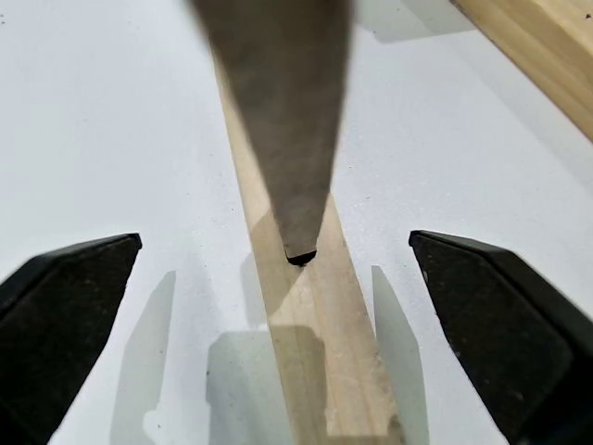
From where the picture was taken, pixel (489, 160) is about 14 cm away.
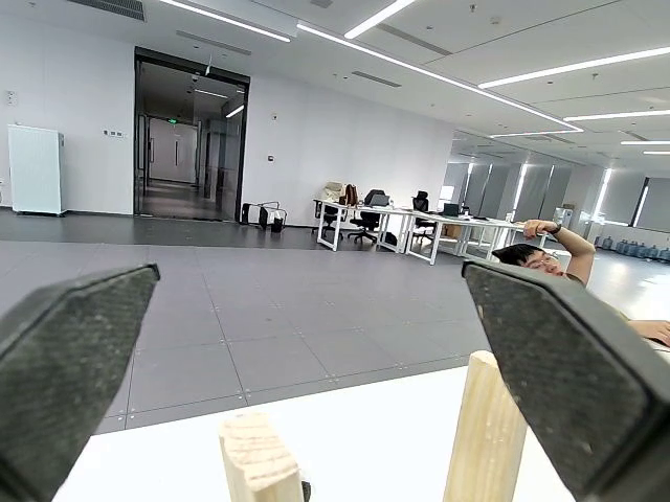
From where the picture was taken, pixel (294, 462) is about 12 cm away.
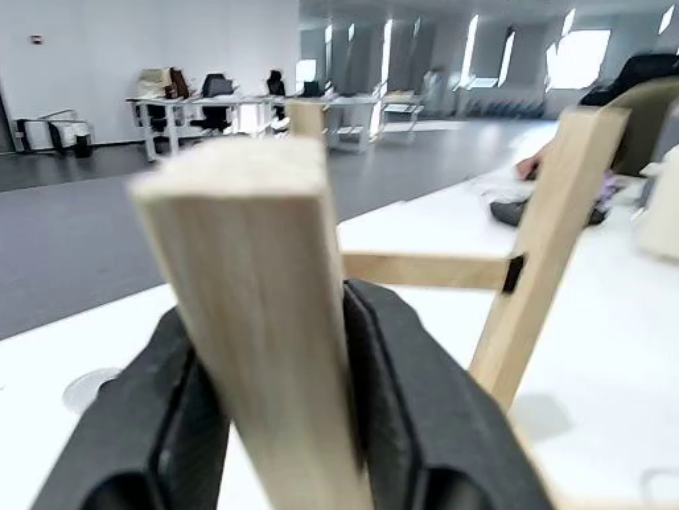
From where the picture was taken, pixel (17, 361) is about 33 cm away.
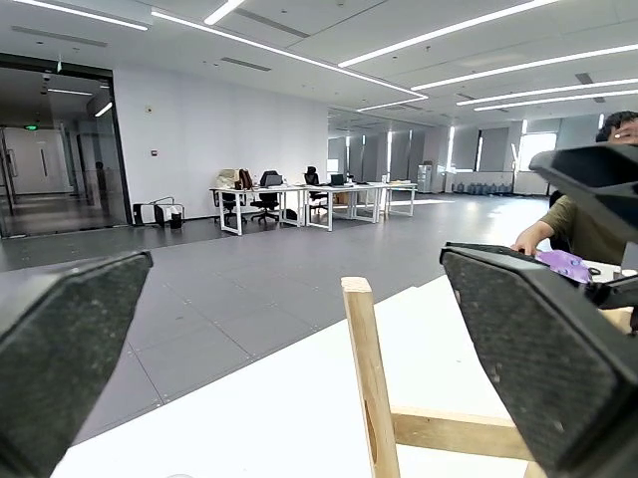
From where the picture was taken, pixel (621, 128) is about 111 cm away.
